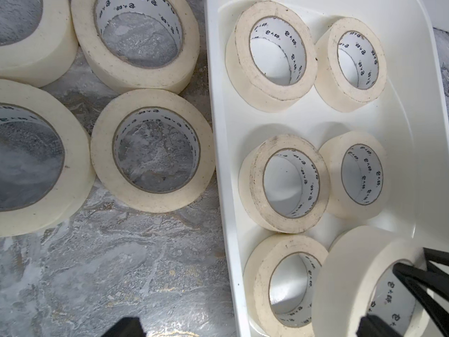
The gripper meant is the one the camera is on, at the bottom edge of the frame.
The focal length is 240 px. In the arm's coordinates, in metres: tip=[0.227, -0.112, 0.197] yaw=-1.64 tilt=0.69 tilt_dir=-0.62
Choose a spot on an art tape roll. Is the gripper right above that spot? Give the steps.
Art tape roll: at (268, 22)
Going straight down, the gripper lands at: (184, 262)
Gap right in the picture ≈ 0.089 m
Gap up in the picture ≈ 0.272 m
Picture right, in the arm's axes = (cos(yaw), sin(yaw)) = (cos(-1.64), sin(-1.64)) = (-0.069, -0.998)
Picture up, in the arm's axes = (-sin(yaw), cos(yaw)) = (0.998, -0.069)
Move = gap right · picture right + gap up · picture up = 0.089 · (-0.069, -0.998) + 0.272 · (0.998, -0.069) = (0.265, -0.108) m
Target = tip + move = (0.227, -0.112) + (0.265, -0.108) = (0.492, -0.220) m
Distance to move = √(0.265² + (-0.108)²) = 0.286 m
Lined up (within 0.02 m)? 0.286 ≥ 0.02, so no
